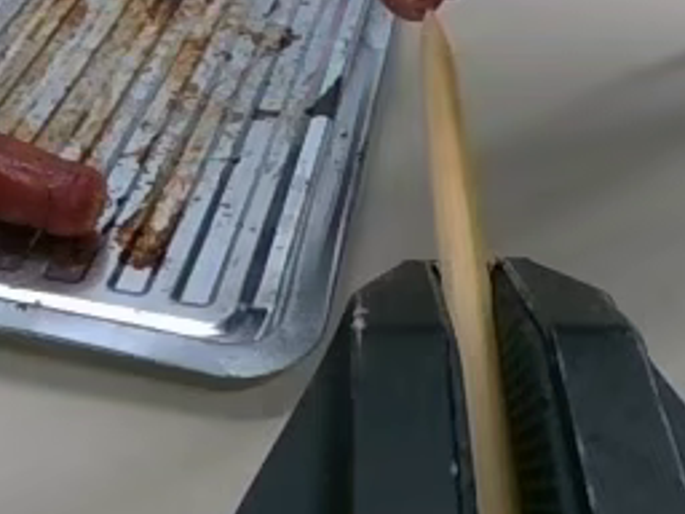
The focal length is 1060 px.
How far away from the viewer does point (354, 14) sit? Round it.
Close to 30 cm.
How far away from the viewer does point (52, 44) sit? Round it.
Close to 27 cm.
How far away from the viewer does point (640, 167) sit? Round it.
Close to 27 cm.
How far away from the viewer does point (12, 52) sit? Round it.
Close to 26 cm.
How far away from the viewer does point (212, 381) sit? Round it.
Close to 19 cm.
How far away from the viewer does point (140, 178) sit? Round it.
Close to 23 cm.
